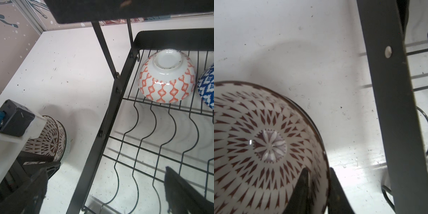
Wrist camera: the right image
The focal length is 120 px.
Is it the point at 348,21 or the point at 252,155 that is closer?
the point at 252,155

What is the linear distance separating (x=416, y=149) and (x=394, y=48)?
0.067 metres

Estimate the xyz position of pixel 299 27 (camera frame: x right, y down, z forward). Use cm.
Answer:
(-2.8, -9.4, 14.8)

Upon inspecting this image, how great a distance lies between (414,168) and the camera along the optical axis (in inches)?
3.53

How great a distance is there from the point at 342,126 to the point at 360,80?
0.058 m

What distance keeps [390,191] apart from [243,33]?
0.835 ft

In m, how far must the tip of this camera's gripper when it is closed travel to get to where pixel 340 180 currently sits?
0.070

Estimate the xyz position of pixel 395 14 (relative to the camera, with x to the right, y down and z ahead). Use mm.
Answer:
(49, -56, 79)

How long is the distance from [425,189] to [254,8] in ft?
0.778

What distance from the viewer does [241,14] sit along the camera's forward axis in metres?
0.146

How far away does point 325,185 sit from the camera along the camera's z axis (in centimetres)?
7.6

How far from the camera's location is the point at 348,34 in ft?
0.491

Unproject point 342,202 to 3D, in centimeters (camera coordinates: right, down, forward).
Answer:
(1.1, 4.7, 6.4)

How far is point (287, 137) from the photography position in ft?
0.419

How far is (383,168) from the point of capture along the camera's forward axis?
0.151 m

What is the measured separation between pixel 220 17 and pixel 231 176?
0.582 feet

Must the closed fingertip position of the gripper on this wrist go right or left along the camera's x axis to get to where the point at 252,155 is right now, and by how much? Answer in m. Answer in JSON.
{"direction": "left", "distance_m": 0.071}

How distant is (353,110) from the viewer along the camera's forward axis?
149mm

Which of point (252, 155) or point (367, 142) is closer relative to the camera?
point (252, 155)

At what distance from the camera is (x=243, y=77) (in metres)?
0.145

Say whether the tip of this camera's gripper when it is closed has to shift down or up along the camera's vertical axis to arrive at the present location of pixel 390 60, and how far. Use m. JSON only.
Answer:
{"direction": "up", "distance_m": 0.081}

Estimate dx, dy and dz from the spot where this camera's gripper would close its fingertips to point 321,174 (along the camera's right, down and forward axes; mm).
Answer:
(4, -5, -13)

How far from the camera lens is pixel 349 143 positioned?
14.9 cm

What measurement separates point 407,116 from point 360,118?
0.211 ft

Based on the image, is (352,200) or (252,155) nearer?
(252,155)
